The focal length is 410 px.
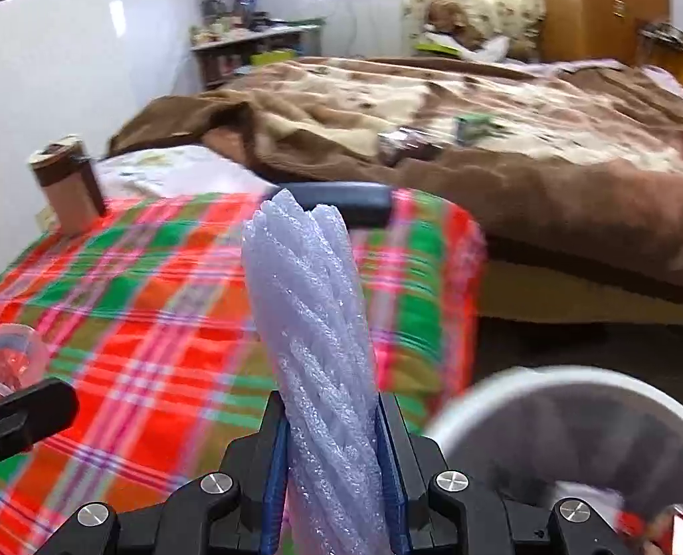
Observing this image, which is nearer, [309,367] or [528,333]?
[309,367]

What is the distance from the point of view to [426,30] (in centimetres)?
217.4

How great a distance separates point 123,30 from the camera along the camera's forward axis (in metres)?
1.517

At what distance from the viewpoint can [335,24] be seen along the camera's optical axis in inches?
91.16

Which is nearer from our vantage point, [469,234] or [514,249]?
[469,234]

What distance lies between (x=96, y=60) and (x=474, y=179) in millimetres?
1703

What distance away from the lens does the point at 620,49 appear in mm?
1391

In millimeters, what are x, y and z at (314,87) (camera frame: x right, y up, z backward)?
(-78, 587, -1169)

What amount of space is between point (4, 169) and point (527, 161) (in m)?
1.544

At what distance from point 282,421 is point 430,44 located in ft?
8.268

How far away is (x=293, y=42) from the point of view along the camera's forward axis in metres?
2.108

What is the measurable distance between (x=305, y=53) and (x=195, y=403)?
2369 mm

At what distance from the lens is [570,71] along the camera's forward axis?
144.7 centimetres

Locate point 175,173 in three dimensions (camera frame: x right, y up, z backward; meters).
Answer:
(-0.332, 0.214, -0.766)

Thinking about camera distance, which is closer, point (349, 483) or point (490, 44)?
point (349, 483)

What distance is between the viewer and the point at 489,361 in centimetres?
75.1

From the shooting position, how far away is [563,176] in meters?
0.579
